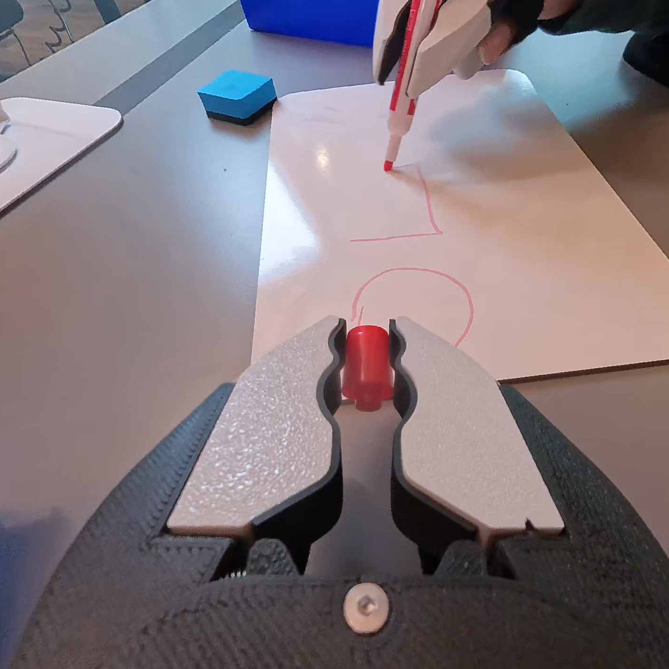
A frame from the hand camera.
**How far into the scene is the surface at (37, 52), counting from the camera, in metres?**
Roughly 2.638 m from the viewpoint.

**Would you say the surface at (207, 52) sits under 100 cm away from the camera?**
Yes.

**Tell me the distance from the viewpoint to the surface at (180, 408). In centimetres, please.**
I'd say 18.8 cm.

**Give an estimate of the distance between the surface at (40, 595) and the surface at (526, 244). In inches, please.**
11.0 in or so.

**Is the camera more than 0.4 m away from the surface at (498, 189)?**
No.

